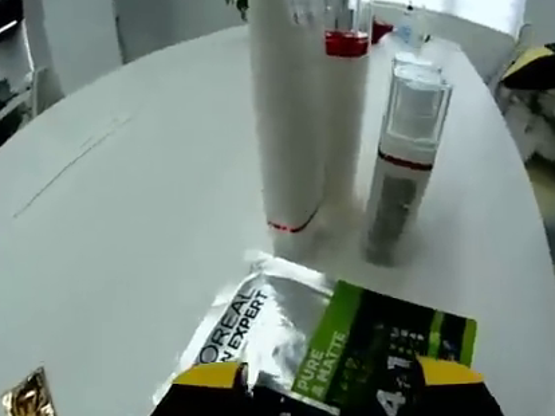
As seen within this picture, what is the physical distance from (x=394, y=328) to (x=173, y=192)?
0.214 metres

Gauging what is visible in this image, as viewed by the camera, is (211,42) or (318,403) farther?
(211,42)

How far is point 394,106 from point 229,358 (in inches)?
5.97

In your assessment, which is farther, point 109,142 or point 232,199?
point 109,142

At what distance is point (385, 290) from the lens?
164mm

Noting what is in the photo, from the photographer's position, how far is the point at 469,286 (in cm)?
15.7

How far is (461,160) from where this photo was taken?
0.887ft

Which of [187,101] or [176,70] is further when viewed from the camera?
[176,70]

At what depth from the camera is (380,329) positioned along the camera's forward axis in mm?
142

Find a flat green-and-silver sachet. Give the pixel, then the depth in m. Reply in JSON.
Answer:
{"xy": [327, 341], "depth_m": 0.141}

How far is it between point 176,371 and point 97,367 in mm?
61

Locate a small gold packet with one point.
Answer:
[28,397]

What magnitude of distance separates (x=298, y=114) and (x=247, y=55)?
656 mm

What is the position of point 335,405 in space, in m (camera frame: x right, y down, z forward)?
(0.026, 0.098, 0.114)

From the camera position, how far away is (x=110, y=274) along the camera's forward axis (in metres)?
0.189

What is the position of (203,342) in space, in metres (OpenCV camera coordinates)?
(-0.045, 0.076, 0.147)

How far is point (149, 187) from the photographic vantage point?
26.4 cm

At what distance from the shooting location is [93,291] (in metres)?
0.178

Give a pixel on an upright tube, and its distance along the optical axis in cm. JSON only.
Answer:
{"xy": [287, 73], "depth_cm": 10.3}

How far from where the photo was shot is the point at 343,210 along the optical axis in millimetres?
215
